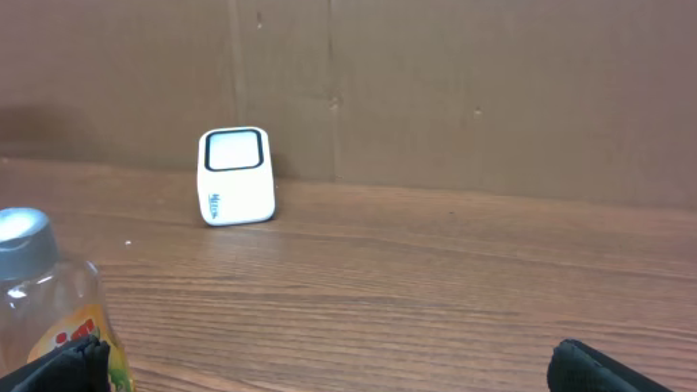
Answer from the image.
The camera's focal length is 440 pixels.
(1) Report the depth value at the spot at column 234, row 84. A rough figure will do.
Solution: 634 mm
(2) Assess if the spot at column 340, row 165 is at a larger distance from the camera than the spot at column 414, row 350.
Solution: yes
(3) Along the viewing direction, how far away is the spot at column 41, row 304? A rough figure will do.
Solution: 212 mm
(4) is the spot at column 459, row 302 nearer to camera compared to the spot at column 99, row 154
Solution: yes
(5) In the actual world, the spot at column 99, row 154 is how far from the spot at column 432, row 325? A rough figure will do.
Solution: 650 mm
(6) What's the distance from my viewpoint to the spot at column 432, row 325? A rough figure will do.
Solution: 372 mm
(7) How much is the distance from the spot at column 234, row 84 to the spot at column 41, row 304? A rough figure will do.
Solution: 474 mm
